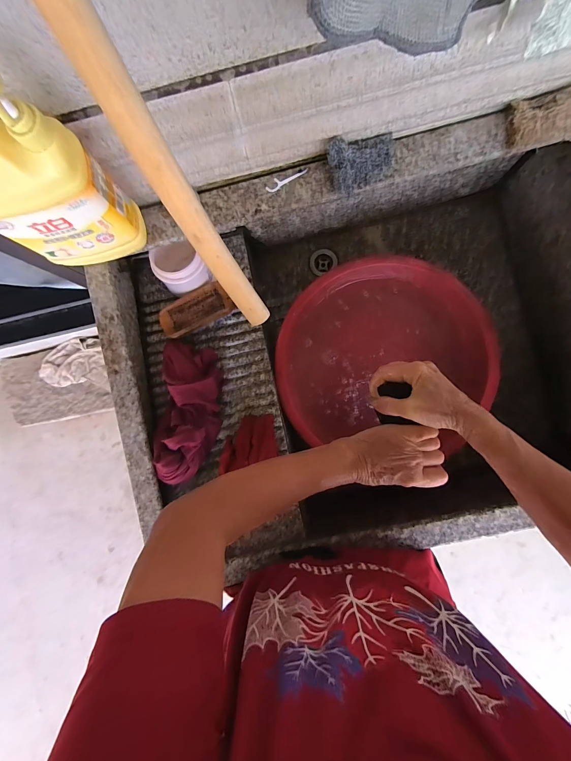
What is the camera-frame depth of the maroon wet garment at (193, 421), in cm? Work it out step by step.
Edges: (188, 343), (173, 486)
Physical size across the view ≈ 23.1 cm
Apparent size = √((188 - 173)² + (486 - 343)²) = 144 px
Focal length ≈ 300 px
Depth = focal length × physical size / apparent size = 300 × 23.1 / 144 = 48.1 cm
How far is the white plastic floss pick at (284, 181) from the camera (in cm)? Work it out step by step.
Edges: (267, 192), (306, 167)
Physical size across the view ≈ 7.1 cm
Apparent size = √((306 - 267)² + (192 - 167)²) = 46 px
Depth = focal length × physical size / apparent size = 300 × 7.1 / 46 = 46.3 cm
